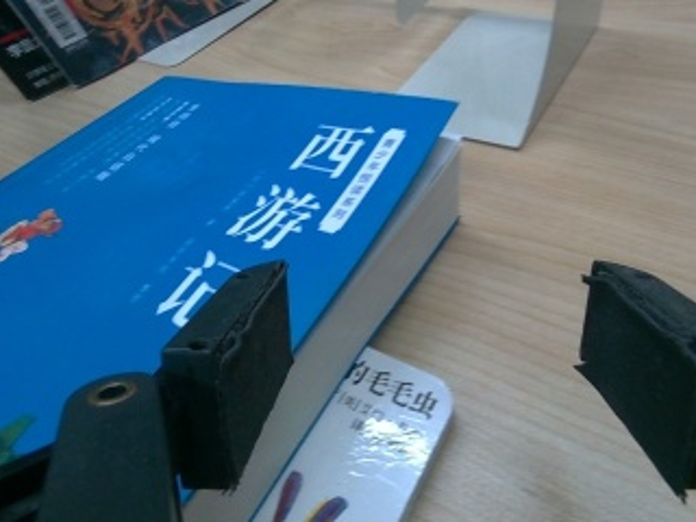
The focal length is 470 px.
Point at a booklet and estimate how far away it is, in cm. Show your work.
Pixel: (366, 451)
Edges: (313, 429), (411, 493)
Span in pixels = sqrt((411 - 313)^2 + (493 - 429)^2) = 117 px
True span: about 3.5 cm
Depth = focal length * true span / span in pixels = 470 * 3.5 / 117 = 14.1 cm
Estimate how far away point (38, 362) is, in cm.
12.7
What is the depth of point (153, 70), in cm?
34.8
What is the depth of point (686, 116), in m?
0.227
